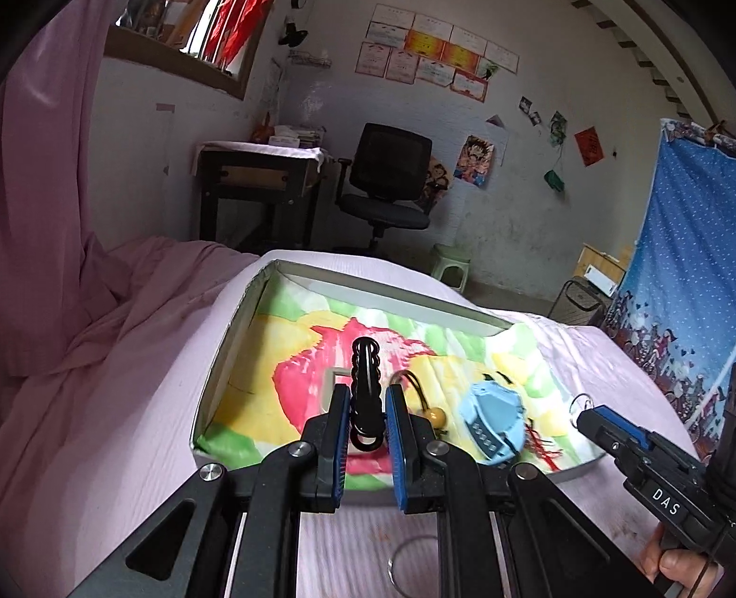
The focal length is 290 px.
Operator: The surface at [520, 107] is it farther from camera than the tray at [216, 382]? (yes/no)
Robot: Yes.
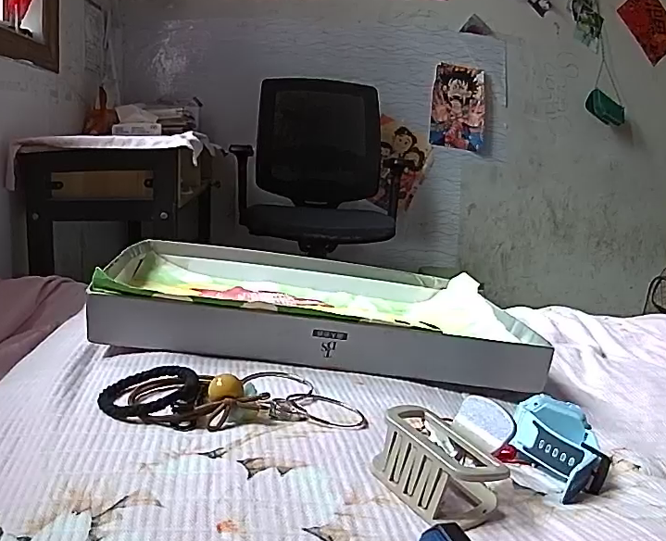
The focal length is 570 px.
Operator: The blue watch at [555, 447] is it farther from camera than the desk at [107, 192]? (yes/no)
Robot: No.
